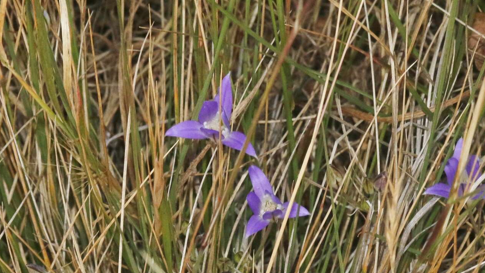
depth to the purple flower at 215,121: 36cm
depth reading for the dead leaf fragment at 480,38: 40cm
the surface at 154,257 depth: 37cm
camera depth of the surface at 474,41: 40cm
